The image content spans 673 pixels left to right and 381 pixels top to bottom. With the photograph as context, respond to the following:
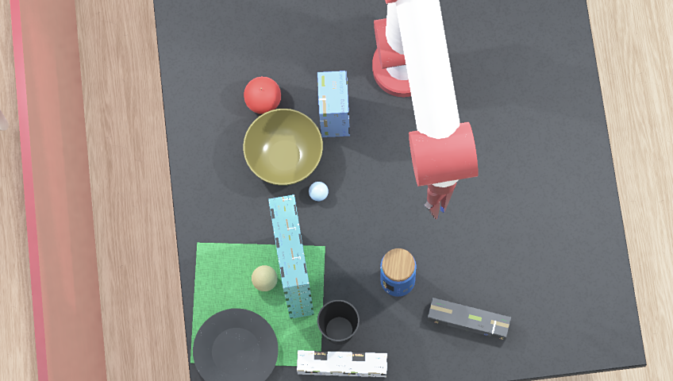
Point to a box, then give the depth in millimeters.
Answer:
[342, 363], 4065 millimeters

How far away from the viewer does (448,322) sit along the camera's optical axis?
13.434ft

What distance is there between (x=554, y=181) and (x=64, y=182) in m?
1.151

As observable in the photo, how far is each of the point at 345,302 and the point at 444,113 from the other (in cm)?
61.9

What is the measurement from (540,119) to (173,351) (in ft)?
3.919

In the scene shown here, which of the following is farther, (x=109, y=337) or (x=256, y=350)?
(x=109, y=337)

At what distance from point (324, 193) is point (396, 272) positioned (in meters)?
0.282

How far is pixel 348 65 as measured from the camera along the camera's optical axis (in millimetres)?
4297

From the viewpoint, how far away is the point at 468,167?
11.801 ft

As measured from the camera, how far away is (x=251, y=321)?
4.123 m

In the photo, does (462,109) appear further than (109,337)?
No

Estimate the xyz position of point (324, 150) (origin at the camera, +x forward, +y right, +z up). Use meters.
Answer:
(4.243, -0.026, 0.090)

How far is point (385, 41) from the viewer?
13.336ft

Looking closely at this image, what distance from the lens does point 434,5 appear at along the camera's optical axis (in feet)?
11.766

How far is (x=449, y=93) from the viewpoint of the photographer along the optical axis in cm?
360.0

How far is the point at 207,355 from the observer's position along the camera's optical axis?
4109mm

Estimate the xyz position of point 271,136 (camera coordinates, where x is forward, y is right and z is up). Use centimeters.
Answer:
(424.5, -14.5, 12.0)

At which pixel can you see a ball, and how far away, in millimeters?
(264,278), 4104 millimeters

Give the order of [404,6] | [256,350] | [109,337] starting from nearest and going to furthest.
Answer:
[404,6] → [256,350] → [109,337]
